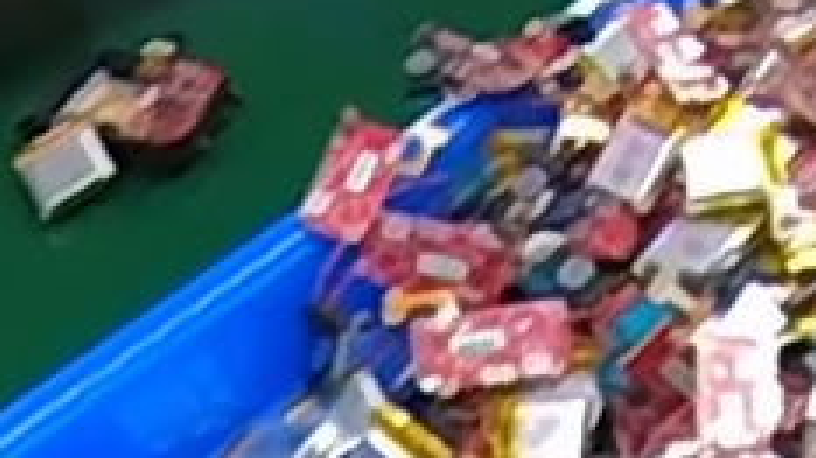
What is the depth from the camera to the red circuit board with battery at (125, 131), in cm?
49.3
